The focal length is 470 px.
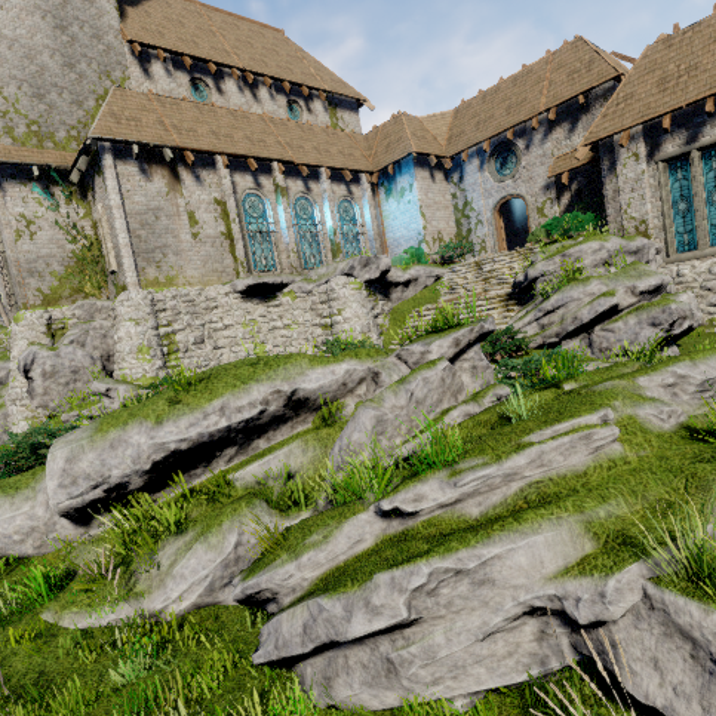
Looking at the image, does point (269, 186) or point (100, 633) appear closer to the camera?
point (100, 633)

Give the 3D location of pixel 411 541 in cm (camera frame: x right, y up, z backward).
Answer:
(59, -207, -526)

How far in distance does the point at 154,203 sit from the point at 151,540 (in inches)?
615

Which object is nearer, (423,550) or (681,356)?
(423,550)

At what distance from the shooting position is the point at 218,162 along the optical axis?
21.2 metres

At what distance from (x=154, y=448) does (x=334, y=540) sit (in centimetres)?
468

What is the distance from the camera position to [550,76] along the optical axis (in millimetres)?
24136

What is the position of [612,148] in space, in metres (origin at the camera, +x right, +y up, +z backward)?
(9.86, 8.07, -19.43)

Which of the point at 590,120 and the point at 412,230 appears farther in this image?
the point at 412,230

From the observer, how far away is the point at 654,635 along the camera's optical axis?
156 inches

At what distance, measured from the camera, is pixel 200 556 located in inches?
292

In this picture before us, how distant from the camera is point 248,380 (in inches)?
375

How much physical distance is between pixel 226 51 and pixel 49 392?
802 inches

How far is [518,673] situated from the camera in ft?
15.2

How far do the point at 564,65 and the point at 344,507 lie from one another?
83.9ft

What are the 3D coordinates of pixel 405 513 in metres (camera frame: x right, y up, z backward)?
(0.55, -1.86, -5.58)

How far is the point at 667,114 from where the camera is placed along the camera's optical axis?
1769cm

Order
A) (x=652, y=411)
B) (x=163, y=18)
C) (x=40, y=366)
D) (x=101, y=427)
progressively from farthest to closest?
(x=163, y=18), (x=40, y=366), (x=101, y=427), (x=652, y=411)

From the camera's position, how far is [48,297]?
19.1 meters

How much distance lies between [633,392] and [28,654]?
950 cm

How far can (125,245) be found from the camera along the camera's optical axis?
60.1 ft

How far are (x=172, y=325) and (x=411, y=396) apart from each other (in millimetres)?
14212

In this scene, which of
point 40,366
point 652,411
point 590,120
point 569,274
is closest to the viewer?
point 652,411
